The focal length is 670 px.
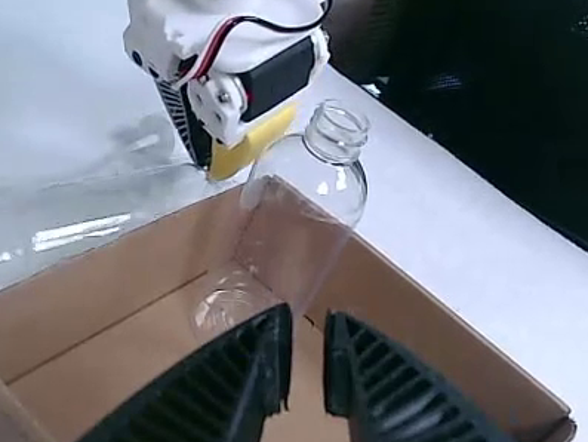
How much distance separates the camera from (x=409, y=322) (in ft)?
0.851

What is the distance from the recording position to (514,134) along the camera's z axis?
58.3cm

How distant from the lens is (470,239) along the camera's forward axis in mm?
427

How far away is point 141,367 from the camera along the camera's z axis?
247 millimetres

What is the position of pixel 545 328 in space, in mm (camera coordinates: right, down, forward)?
(143, 61, 379)

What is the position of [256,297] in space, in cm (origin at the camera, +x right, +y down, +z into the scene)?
(-1.4, 2.8, 24.8)

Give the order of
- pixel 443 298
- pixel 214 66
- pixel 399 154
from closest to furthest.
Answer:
pixel 214 66
pixel 443 298
pixel 399 154

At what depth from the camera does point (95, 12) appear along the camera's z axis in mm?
474

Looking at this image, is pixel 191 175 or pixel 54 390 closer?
pixel 54 390

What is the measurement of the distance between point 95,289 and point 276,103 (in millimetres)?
89

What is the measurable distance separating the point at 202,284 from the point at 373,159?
0.215 metres

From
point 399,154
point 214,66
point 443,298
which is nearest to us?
point 214,66

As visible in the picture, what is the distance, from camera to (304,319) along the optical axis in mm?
295

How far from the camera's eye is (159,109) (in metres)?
0.409

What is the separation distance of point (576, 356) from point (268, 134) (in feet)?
0.754

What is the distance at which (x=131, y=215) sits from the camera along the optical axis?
328 millimetres

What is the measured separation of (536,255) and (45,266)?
0.308 meters

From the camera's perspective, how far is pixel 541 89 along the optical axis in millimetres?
554

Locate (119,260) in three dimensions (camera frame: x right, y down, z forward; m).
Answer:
(-0.059, 0.013, 0.229)

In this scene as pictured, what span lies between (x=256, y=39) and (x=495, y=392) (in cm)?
15.1

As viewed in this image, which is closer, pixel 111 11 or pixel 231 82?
pixel 231 82

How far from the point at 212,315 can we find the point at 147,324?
25 mm

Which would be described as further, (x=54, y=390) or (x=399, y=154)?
(x=399, y=154)
